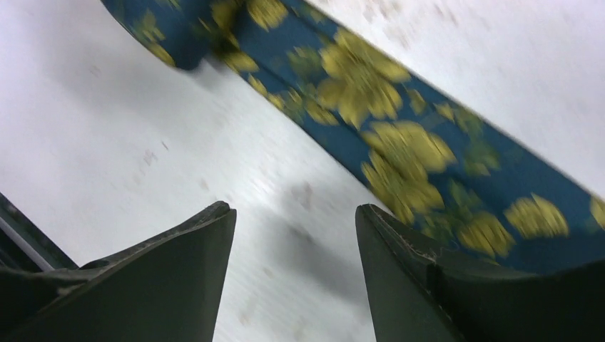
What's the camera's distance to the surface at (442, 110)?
It's roughly 149 mm from the lens.
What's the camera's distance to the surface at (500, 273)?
It's roughly 63 mm from the lens.
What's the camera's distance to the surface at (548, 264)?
It's roughly 138 mm from the lens.
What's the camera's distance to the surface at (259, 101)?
It's roughly 189 mm from the lens.
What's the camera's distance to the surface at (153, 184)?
It's roughly 215 mm from the lens.
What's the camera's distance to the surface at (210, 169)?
It's roughly 200 mm from the lens.
